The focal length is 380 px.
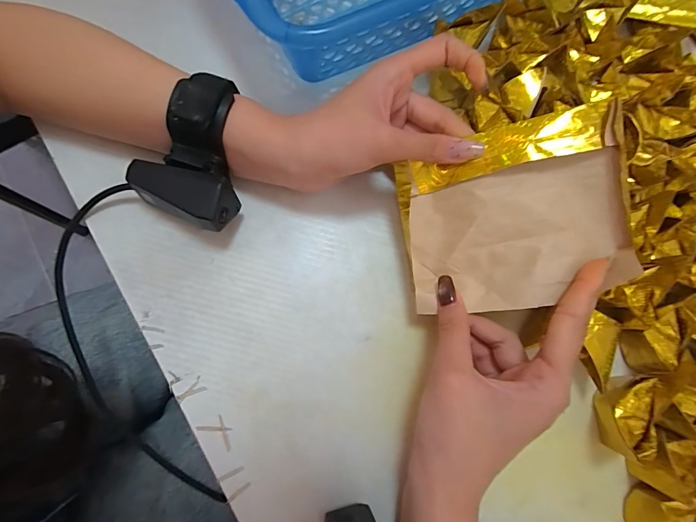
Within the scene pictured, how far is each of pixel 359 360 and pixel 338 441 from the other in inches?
2.15

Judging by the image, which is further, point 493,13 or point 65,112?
point 493,13

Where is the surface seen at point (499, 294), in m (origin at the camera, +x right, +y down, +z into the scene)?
(0.095, 0.021, 0.238)

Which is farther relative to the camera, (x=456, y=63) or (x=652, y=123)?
(x=652, y=123)

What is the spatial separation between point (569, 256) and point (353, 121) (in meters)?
0.154

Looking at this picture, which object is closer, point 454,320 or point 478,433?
point 478,433

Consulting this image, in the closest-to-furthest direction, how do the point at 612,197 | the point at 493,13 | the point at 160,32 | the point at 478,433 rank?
1. the point at 478,433
2. the point at 612,197
3. the point at 493,13
4. the point at 160,32

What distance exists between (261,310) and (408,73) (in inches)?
7.30

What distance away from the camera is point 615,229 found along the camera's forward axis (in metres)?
0.224

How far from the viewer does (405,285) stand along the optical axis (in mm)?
282

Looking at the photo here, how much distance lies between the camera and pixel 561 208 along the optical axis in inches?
8.98

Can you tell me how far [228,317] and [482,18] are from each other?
30.2 centimetres

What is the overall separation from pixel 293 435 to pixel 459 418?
0.380 feet

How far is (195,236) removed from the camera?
0.278 meters

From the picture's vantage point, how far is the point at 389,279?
282 mm

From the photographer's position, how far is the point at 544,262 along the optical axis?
230 mm

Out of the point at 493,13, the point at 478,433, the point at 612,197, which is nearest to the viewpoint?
the point at 478,433

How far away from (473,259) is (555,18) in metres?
0.216

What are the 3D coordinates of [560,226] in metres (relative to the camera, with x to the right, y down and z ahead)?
(0.128, -0.021, 0.229)

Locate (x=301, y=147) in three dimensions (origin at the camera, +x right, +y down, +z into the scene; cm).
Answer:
(-2.8, -7.0, 23.3)

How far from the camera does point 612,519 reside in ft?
0.837

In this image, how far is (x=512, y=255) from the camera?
0.239 meters

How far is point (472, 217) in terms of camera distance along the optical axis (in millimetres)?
241
